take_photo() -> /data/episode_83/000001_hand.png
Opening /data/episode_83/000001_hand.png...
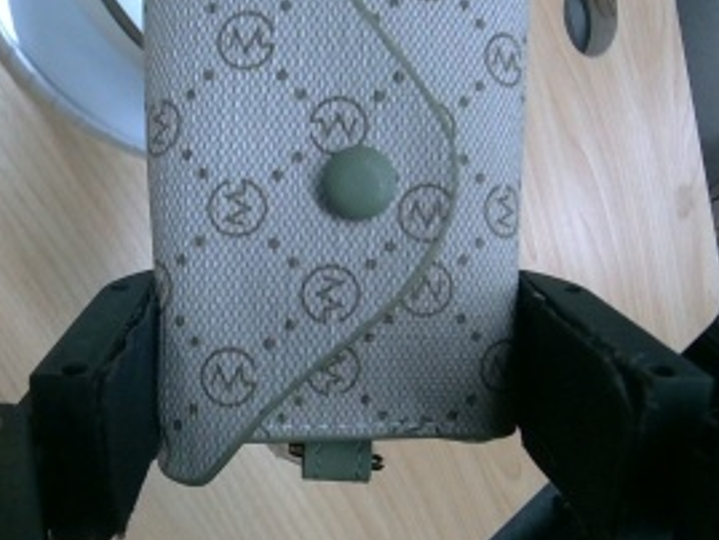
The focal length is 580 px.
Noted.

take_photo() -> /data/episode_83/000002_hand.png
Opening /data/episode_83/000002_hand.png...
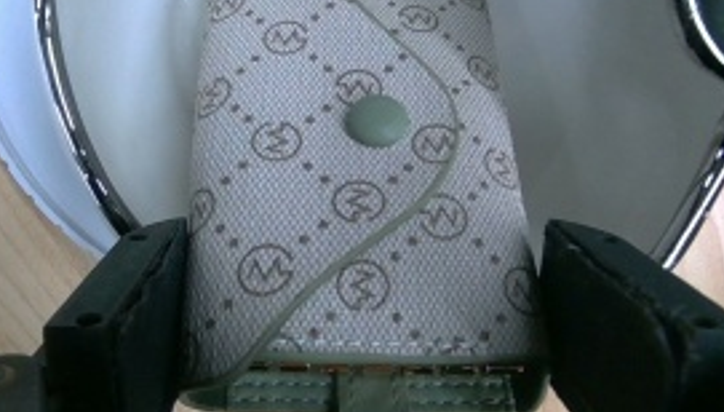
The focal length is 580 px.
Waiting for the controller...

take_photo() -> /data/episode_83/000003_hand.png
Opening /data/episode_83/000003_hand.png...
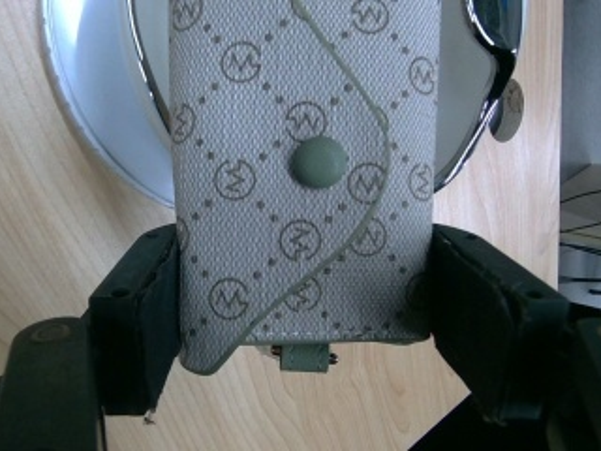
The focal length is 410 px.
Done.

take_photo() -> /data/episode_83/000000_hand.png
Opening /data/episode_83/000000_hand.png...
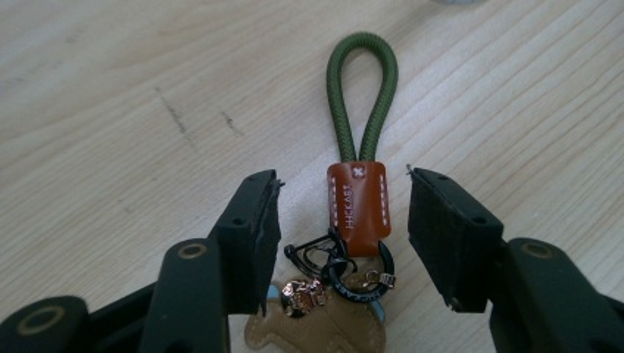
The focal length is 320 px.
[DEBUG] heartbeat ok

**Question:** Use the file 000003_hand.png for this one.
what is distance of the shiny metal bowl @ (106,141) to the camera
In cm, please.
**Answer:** 16.1 cm from the camera.

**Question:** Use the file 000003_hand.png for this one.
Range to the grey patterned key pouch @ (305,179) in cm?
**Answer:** Somewhere near 8.0 cm.

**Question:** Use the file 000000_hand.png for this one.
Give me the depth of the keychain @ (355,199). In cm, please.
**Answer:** About 13.4 cm.

